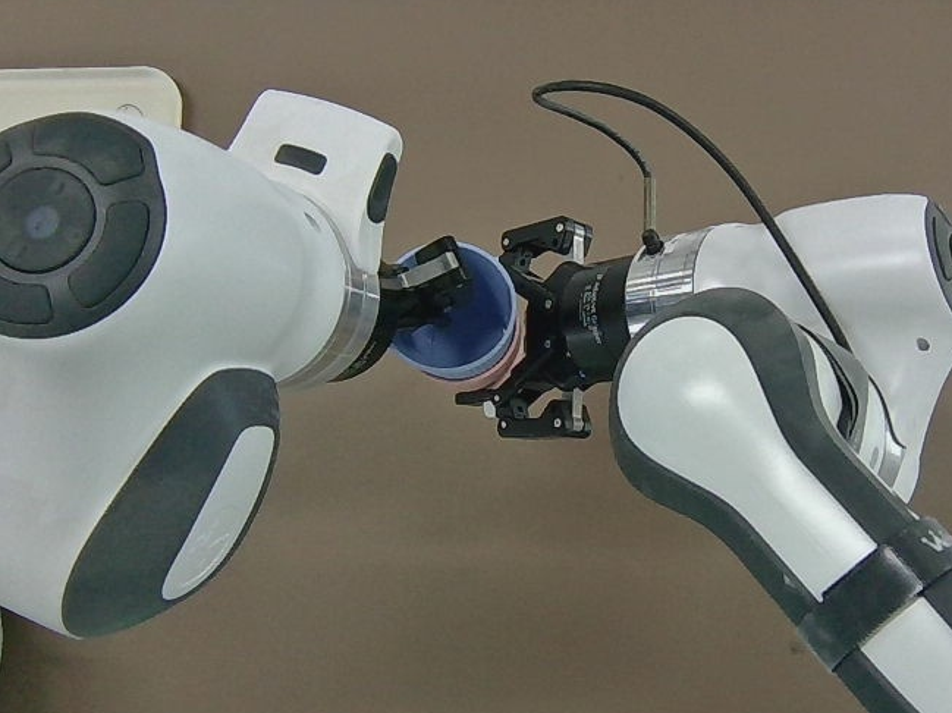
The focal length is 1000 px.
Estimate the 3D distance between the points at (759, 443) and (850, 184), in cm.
54.4
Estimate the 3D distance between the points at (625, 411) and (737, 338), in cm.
5.9
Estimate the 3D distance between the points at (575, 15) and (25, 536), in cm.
71.0
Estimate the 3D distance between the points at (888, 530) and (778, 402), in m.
0.066
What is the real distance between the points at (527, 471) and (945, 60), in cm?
51.6
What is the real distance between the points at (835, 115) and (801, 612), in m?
0.616
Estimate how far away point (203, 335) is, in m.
0.318
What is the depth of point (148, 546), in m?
0.329
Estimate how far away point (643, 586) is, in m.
0.842
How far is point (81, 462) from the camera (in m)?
0.311
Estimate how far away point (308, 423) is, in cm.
85.4
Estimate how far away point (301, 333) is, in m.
0.390
